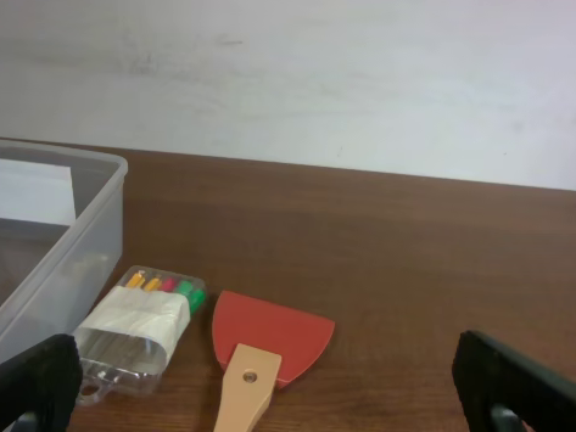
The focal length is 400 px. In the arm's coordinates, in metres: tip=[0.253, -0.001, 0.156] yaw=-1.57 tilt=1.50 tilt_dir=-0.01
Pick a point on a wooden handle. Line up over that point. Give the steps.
Wooden handle: at (266, 357)
Spot straight below the gripper: below the image
Error right in the image ~ 0.016 m
Error up in the image ~ 0.129 m
Image right, in the arm's axes = (cos(yaw), sin(yaw)) = (cos(-1.57), sin(-1.57)) = (0.001, -1.000)
Image up, in the arm's axes = (-sin(yaw), cos(yaw)) = (1.000, 0.001)
Move = error right * image right + error up * image up = 0.016 * (0.001, -1.000) + 0.129 * (1.000, 0.001) = (0.129, -0.016) m
New position = tip + move = (0.253, -0.001) + (0.129, -0.016) = (0.382, -0.017) m
Length of the move = sqrt(0.129**2 + (-0.016)**2) = 0.130 m
Lined up already (within 0.02 m)? 0.130 >= 0.02, so no
